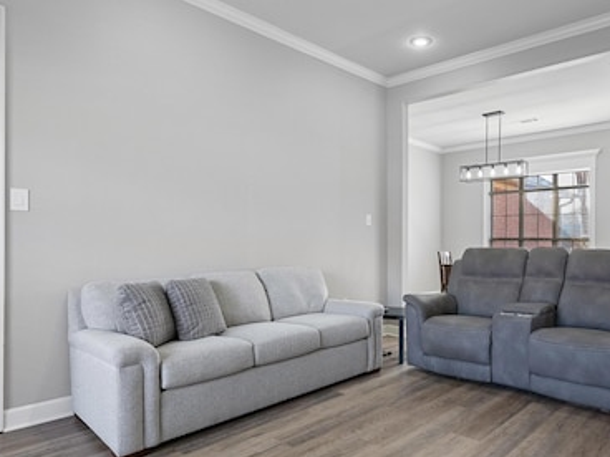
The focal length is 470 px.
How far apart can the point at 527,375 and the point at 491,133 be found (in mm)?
5530

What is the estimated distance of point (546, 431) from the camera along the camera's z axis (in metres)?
2.52

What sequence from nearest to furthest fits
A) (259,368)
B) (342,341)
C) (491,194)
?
1. (259,368)
2. (342,341)
3. (491,194)

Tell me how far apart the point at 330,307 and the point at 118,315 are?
1.76 meters

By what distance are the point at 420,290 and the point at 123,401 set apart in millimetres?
7112

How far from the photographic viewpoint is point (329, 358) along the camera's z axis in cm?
342

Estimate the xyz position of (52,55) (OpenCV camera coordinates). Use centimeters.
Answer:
(-149, -104, 309)

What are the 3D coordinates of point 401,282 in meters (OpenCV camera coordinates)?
(1.13, 0.62, 5.22)

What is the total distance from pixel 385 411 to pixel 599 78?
445 cm

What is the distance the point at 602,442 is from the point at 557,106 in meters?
4.95

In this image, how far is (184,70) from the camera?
366 centimetres

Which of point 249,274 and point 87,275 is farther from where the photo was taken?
point 249,274

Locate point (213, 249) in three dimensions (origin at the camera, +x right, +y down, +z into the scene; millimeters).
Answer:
(-690, 166, 3825)

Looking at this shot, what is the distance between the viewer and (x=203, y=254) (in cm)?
376

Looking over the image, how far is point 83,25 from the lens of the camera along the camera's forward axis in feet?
10.5

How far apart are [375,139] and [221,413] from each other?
343 centimetres

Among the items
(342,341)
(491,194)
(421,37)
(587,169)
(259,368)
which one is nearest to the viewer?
(259,368)

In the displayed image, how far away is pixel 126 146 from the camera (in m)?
3.38

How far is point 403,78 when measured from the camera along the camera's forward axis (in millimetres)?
5115

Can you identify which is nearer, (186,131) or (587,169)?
(186,131)

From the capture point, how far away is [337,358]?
3.48 metres

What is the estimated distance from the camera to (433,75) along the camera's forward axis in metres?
4.85
